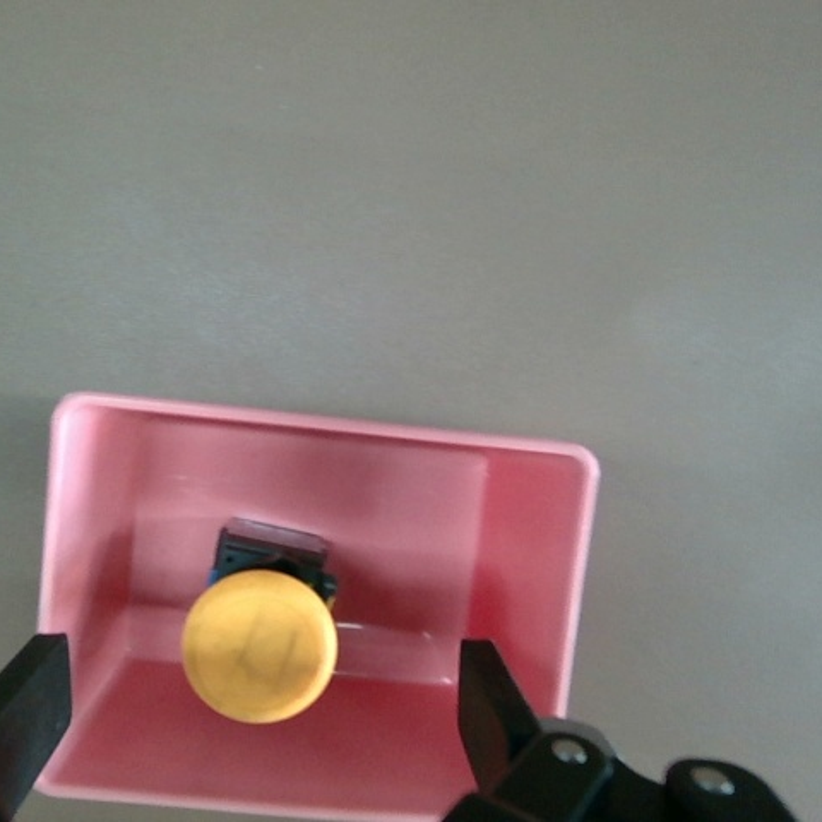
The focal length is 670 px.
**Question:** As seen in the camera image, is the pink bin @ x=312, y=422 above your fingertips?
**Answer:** Yes.

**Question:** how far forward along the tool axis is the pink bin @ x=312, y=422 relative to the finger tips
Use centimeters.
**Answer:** I'd say 2.0 cm.

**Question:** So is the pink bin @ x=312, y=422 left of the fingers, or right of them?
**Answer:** For the pink bin @ x=312, y=422, it's right.

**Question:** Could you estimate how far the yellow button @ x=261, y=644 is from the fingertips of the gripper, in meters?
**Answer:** About 0.004 m.

